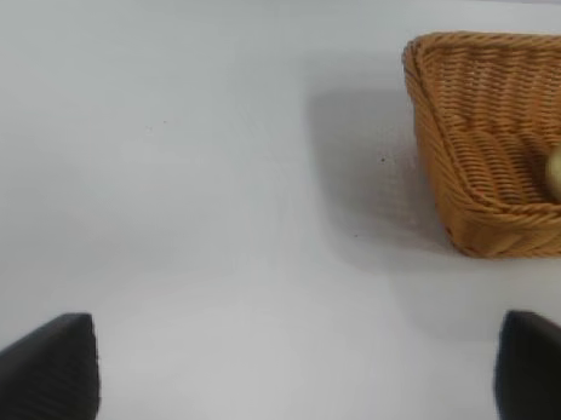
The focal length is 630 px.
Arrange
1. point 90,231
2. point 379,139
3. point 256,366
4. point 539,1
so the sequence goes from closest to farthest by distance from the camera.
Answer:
point 256,366 < point 90,231 < point 379,139 < point 539,1

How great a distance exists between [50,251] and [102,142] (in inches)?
4.40

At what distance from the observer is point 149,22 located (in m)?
0.62

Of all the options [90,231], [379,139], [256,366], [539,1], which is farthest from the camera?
[539,1]

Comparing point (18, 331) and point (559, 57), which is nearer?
point (18, 331)

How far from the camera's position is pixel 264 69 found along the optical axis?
59.1 cm

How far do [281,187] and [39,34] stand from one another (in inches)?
11.26

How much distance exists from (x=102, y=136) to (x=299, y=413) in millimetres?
281

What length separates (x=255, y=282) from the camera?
436mm

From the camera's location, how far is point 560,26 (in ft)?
2.22

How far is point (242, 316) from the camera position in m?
0.42

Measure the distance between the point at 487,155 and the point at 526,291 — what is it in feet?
0.42

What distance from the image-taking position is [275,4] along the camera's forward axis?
26.08 inches

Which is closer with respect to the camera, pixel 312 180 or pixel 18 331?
pixel 18 331

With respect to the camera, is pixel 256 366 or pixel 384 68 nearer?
pixel 256 366

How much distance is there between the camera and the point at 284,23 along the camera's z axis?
2.103ft

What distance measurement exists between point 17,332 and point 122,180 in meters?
0.14

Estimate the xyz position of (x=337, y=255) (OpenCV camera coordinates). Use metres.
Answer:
(0.042, 0.034, 0.456)

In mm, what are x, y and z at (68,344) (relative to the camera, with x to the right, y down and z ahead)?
(-36, 23, 109)

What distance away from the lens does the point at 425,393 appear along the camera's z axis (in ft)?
1.28

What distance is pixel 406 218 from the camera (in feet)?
1.59

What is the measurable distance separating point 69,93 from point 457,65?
12.89 inches

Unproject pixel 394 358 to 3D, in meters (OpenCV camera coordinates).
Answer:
(0.074, 0.097, 0.404)
